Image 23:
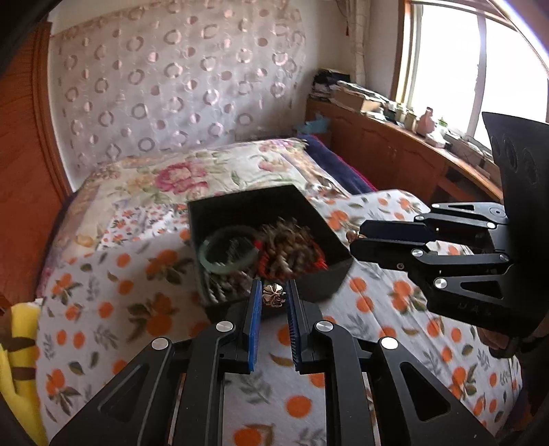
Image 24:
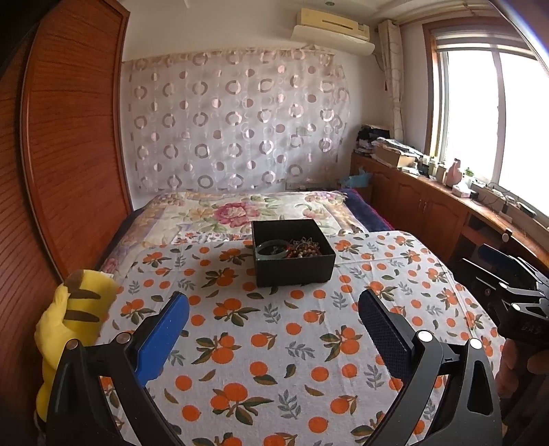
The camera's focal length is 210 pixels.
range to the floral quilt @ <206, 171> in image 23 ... 933 mm
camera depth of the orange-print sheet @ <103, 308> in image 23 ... 164 mm
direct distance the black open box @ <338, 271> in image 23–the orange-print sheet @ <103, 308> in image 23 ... 246 mm
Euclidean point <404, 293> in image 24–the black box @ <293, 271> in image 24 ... 209 mm
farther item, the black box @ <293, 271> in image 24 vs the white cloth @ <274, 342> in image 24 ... the black box
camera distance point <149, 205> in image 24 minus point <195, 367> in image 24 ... 987 mm
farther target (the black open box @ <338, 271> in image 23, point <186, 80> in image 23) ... point <186, 80> in image 23
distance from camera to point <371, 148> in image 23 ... 1384 mm
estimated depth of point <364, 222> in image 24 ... 1157 mm
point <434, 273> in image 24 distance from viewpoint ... 354 mm
